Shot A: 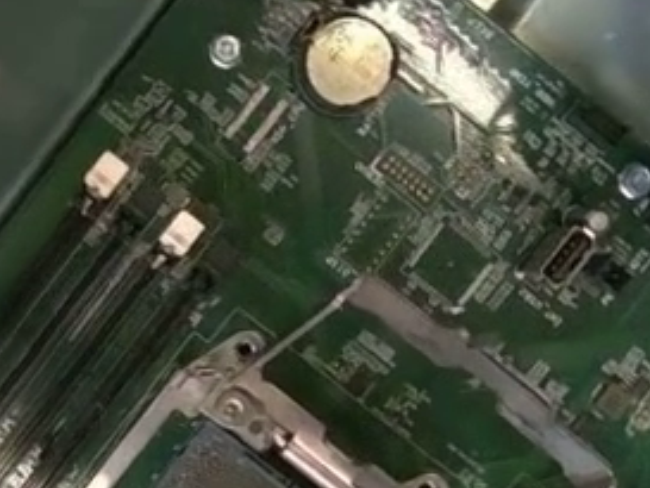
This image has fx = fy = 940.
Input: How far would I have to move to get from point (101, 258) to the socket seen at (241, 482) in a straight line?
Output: 63 mm
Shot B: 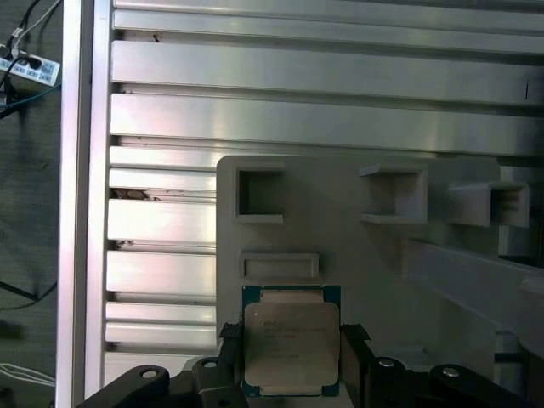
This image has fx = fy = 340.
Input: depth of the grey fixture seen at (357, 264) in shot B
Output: 255 mm
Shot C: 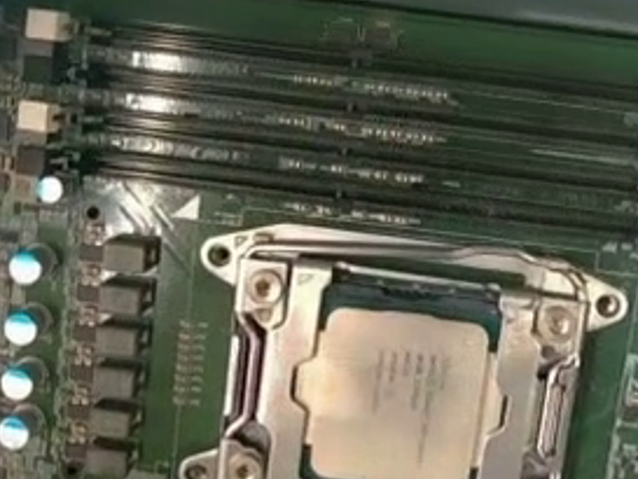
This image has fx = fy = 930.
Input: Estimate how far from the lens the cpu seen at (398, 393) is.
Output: 223 mm
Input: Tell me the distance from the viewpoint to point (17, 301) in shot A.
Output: 213 mm
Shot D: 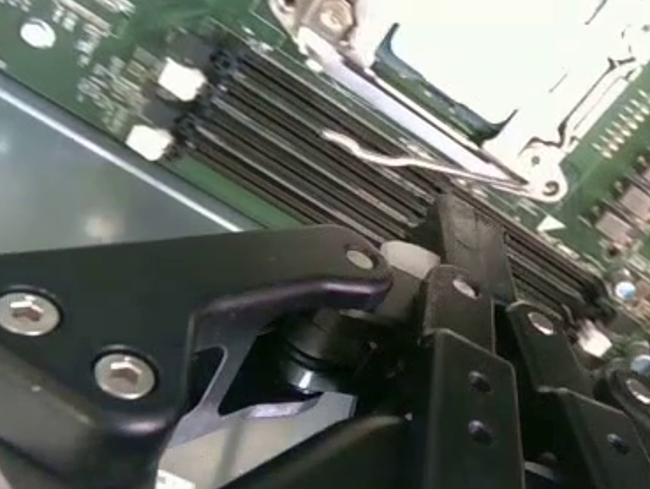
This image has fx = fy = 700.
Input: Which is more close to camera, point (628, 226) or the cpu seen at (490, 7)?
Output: the cpu seen at (490, 7)
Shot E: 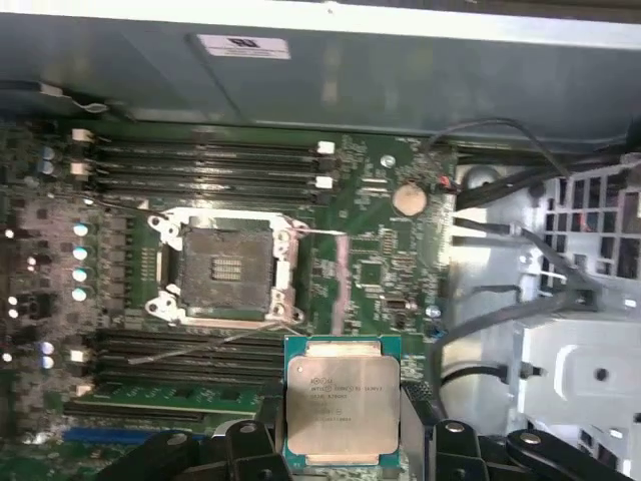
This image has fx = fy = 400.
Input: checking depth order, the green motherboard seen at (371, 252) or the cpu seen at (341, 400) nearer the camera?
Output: the cpu
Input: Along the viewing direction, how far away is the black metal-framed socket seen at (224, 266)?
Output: 255 mm
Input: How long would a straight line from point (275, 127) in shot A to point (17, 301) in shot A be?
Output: 73 mm
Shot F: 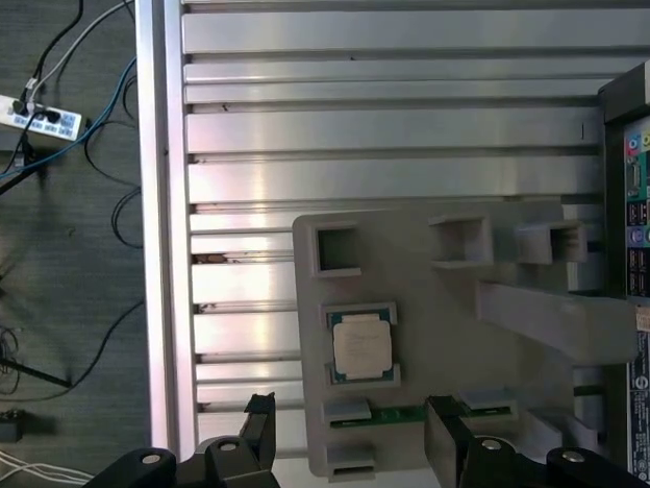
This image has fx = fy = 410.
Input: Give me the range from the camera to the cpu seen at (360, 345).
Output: 308 mm
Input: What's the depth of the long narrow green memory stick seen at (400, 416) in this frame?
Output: 309 mm
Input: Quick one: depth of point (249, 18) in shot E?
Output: 104 mm
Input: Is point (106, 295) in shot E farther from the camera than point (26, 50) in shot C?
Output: yes
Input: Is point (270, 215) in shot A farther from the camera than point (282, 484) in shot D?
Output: yes
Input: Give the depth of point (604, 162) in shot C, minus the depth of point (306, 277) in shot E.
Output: -44 mm
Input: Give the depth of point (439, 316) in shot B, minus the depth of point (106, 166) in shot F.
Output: -883 mm
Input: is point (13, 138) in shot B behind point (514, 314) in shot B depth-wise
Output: yes
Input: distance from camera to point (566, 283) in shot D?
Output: 225 mm
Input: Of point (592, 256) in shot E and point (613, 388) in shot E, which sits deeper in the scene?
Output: point (592, 256) in shot E
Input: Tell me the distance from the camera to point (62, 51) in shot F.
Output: 1142 mm
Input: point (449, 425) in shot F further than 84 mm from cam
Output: yes
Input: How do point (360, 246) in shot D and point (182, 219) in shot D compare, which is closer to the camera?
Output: point (360, 246) in shot D
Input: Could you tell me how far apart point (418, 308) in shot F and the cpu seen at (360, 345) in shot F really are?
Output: 55 mm
